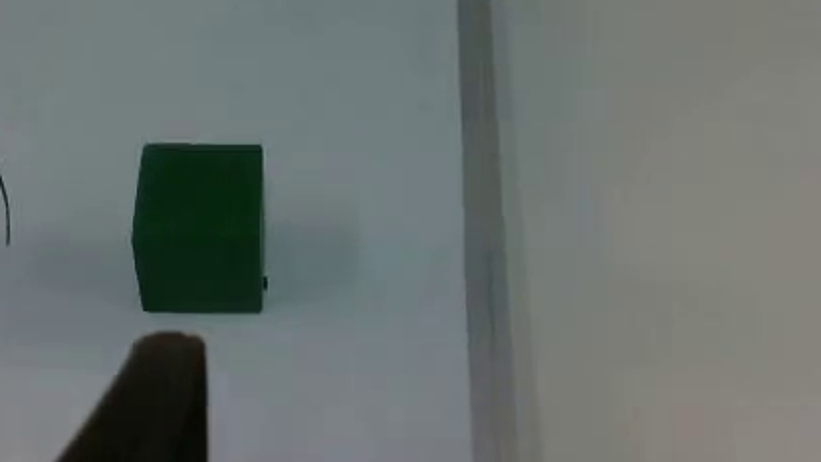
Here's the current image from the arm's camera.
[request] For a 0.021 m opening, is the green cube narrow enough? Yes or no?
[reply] no
